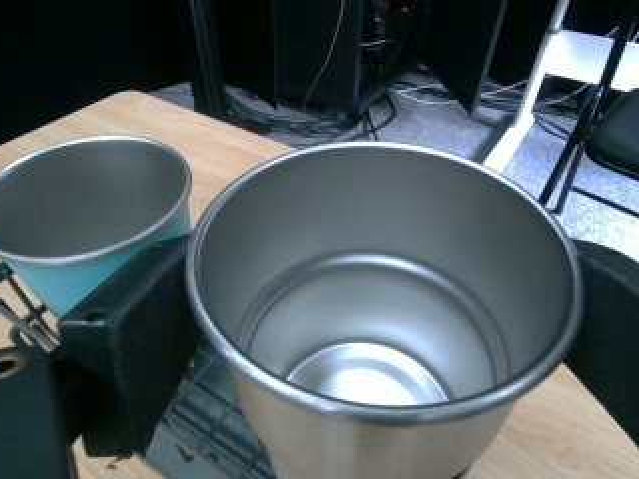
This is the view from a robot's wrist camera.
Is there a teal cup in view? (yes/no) yes
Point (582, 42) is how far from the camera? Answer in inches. 57.8 in
